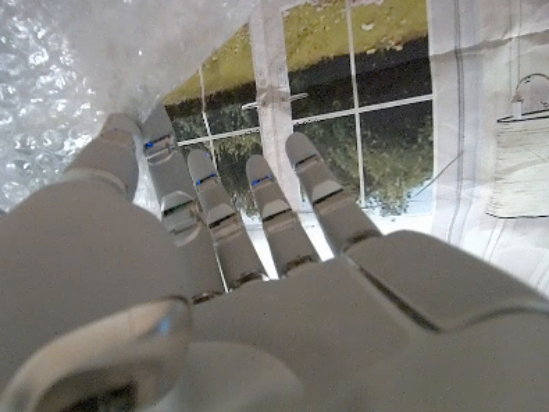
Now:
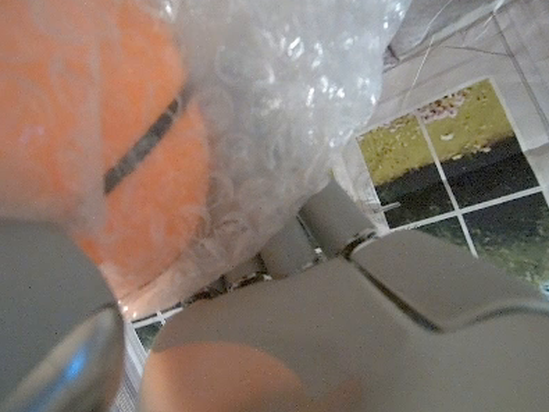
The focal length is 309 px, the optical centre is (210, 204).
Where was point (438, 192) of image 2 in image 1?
[344, 87]
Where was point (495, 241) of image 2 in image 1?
[380, 144]
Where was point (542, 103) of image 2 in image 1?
[461, 5]
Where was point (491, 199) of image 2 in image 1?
[388, 101]
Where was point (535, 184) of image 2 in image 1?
[429, 91]
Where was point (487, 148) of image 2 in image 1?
[399, 46]
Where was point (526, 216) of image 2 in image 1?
[412, 123]
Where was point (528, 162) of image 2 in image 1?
[430, 67]
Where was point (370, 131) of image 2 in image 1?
[297, 6]
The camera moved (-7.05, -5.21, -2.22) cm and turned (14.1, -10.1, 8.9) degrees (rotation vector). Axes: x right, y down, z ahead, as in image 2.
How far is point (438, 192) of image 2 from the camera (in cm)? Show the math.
Same point in image 1: (344, 87)
Lens distortion: small, but non-square pixels can throw off triangulation
Estimated depth ~ 37.5 cm
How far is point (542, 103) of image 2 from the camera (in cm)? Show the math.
Same point in image 1: (461, 5)
Lens distortion: small, but non-square pixels can throw off triangulation
Estimated depth ~ 33.1 cm
